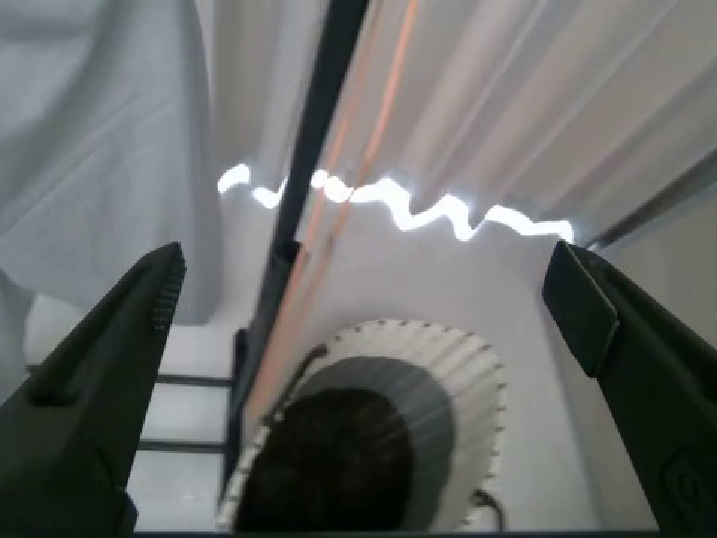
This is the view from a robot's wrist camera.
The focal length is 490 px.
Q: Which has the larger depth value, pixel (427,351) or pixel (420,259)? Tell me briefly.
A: Probably pixel (420,259).
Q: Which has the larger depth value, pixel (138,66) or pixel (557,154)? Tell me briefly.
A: Probably pixel (557,154).
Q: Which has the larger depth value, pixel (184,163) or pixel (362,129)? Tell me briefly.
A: Probably pixel (362,129).
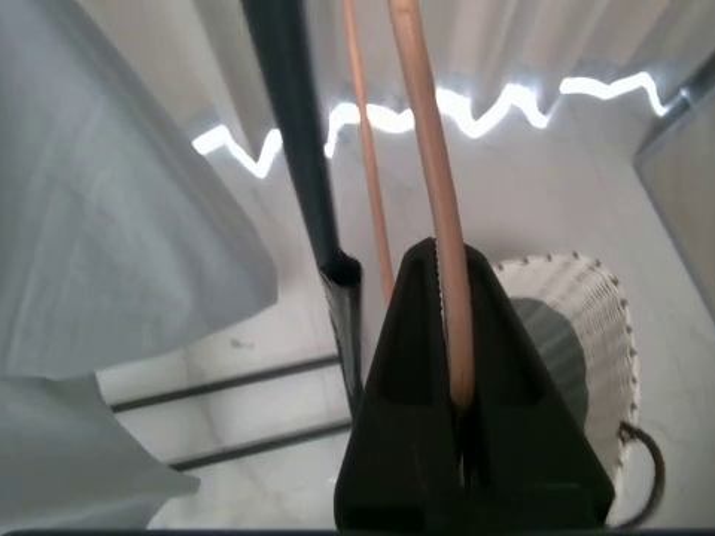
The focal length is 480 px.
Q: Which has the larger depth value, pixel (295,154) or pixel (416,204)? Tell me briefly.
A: Probably pixel (416,204).
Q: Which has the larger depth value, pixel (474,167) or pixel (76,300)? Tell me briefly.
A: Probably pixel (474,167).
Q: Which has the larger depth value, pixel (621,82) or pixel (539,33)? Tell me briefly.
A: Probably pixel (621,82).
